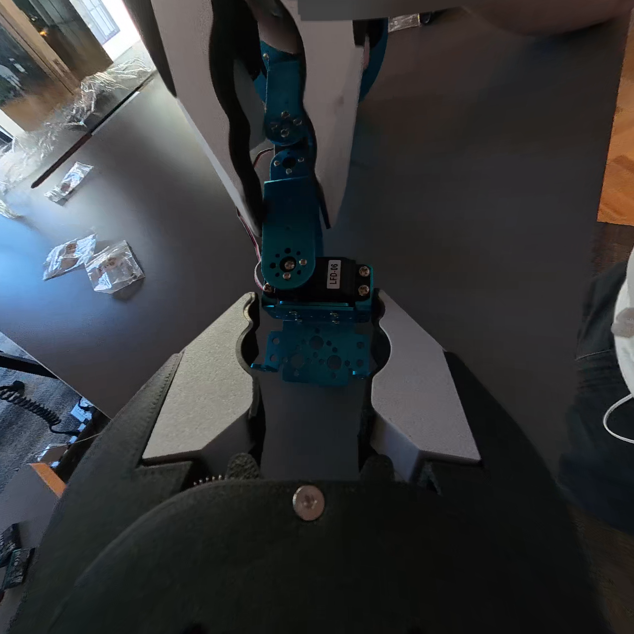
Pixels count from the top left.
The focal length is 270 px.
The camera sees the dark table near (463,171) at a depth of 19.8cm.
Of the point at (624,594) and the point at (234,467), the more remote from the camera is the point at (624,594).
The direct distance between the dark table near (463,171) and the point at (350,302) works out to 15.3cm.
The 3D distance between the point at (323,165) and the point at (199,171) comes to 22.8cm.
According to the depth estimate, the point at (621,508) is 29.0cm from the camera.
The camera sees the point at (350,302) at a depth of 13.1cm.
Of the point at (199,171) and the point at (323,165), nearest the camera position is the point at (323,165).
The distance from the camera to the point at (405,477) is 6.8cm.
